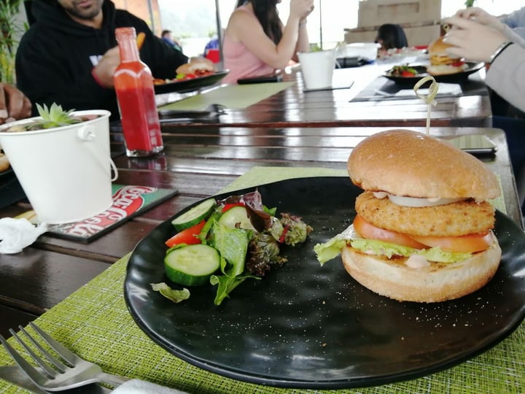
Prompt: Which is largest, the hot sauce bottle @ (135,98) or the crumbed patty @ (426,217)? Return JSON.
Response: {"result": "hot sauce bottle"}

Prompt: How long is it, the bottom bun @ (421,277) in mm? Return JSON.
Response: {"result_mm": 110}

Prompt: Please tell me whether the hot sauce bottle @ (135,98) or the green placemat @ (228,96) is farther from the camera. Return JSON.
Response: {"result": "green placemat"}

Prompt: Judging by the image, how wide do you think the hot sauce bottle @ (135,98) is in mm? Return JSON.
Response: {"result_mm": 46}

